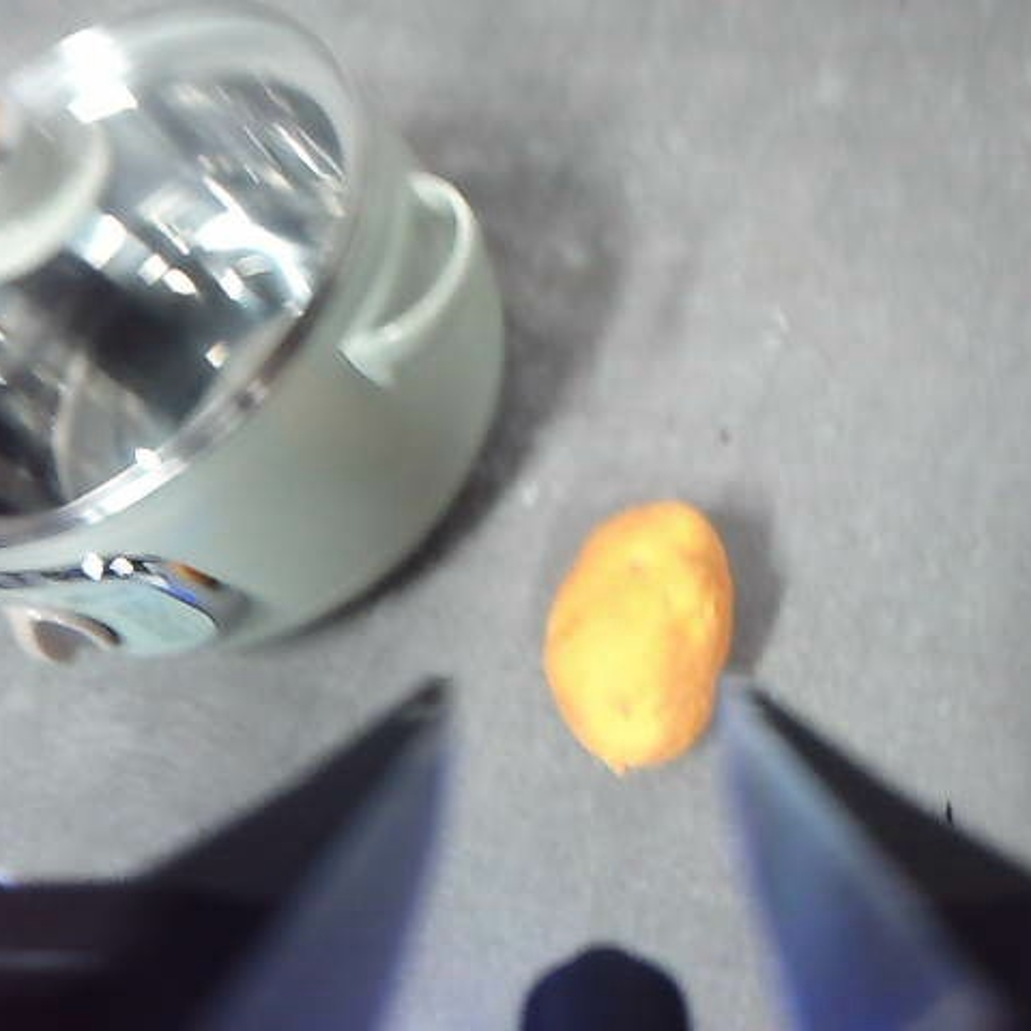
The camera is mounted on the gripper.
Prompt: How wide must the gripper open to fit around the potato @ x=639, y=630? Give it in cm.
Response: Approximately 6.6 centimeters

Prompt: Could you estimate how far the potato @ x=639, y=630 is from the camera? Give it in cm.
Response: Approximately 32.0 centimeters

